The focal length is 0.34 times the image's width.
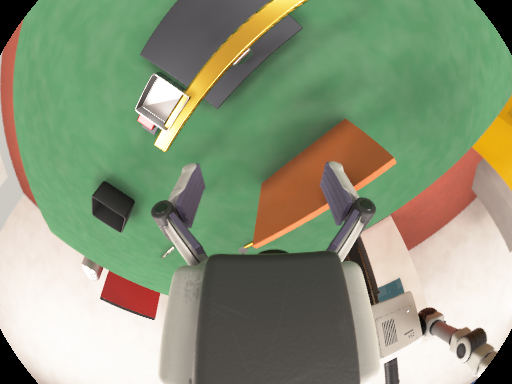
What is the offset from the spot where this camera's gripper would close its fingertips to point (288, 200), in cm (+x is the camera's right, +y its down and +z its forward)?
(3.0, 2.4, 5.1)

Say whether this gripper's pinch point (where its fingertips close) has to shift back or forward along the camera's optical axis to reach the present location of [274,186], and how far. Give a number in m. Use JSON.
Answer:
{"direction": "forward", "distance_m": 0.099}

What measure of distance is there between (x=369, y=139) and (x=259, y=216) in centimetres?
15.2

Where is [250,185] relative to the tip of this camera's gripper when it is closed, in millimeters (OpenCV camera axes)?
(-15, 4, 151)

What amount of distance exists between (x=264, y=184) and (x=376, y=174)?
172mm

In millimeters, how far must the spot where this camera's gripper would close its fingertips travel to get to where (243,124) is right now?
109

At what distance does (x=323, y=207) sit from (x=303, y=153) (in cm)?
11.2

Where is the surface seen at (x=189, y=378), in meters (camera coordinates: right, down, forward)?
(-0.019, 0.052, 0.026)

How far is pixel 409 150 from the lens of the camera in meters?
0.23

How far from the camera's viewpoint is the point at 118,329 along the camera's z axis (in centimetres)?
215.6

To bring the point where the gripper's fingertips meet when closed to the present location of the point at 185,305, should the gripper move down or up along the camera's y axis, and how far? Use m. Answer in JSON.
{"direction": "down", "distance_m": 0.050}

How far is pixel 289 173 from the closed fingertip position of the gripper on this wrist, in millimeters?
98

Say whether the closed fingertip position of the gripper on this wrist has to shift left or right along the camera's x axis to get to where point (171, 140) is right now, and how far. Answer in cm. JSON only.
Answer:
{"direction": "left", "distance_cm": 6.1}

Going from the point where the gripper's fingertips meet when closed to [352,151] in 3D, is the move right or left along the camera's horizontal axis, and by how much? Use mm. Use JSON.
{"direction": "right", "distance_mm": 89}

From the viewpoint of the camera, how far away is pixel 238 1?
0.307 feet

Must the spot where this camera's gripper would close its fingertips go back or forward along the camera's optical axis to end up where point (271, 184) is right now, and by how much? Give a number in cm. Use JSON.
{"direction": "forward", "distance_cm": 11.1}

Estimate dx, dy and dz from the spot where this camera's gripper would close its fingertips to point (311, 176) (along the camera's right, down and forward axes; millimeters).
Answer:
(54, -2, 45)

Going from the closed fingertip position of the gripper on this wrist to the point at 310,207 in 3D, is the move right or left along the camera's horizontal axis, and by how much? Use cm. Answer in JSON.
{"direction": "right", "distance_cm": 4.3}

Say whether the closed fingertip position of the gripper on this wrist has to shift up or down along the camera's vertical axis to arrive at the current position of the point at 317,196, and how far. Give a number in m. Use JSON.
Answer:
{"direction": "down", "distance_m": 0.019}

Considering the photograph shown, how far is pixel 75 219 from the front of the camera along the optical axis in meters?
0.39
